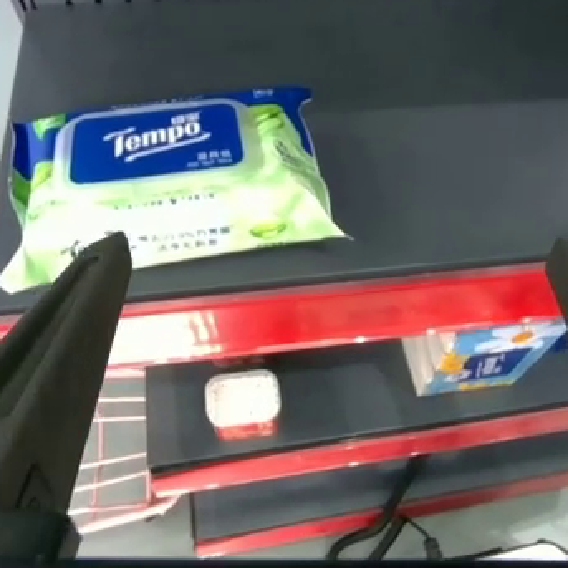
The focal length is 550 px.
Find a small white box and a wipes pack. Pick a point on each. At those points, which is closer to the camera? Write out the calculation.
Small white box: at (240, 398), depth ≈ 65.3 cm
Wipes pack: at (171, 181), depth ≈ 29.8 cm
Comparison: 29.8 < 65.3
Answer: wipes pack
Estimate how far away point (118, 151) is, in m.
0.310
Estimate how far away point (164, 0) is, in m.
0.482
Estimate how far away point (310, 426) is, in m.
0.718
